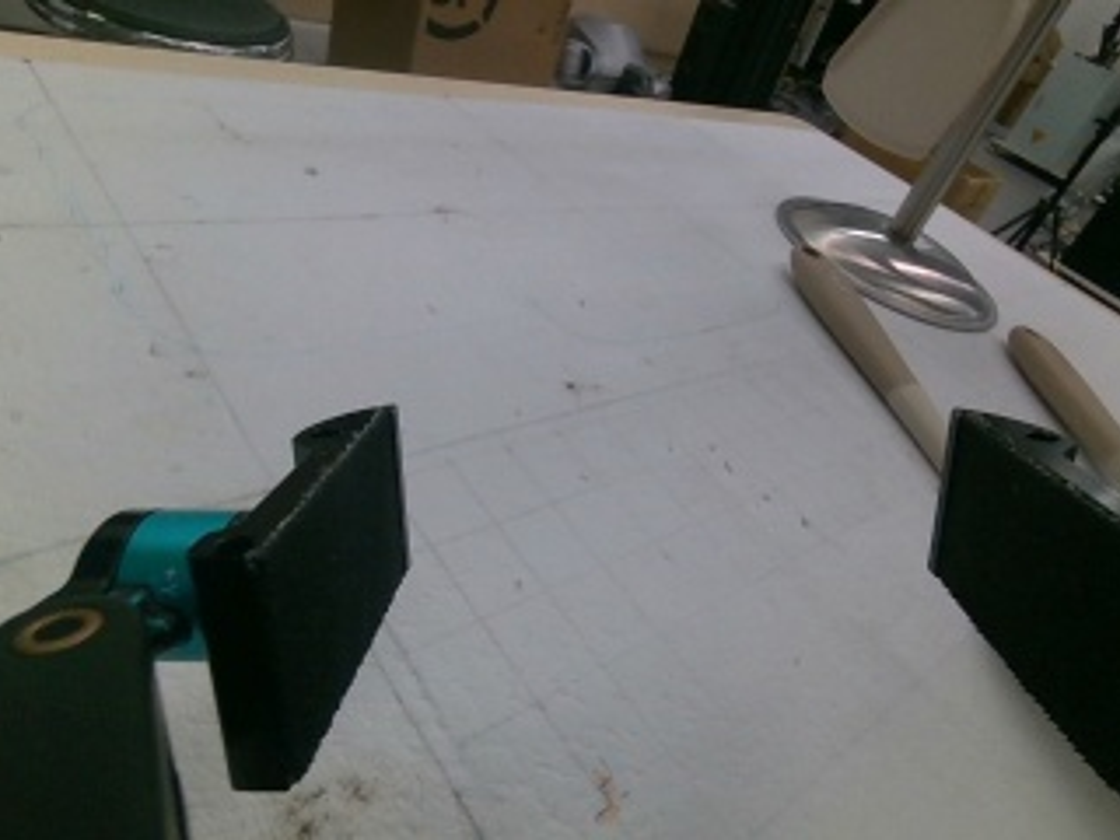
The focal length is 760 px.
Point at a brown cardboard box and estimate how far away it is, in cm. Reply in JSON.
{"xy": [460, 40], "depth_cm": 172.2}
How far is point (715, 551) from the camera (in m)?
0.223
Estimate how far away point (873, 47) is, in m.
0.446
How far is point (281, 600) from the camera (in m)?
0.067
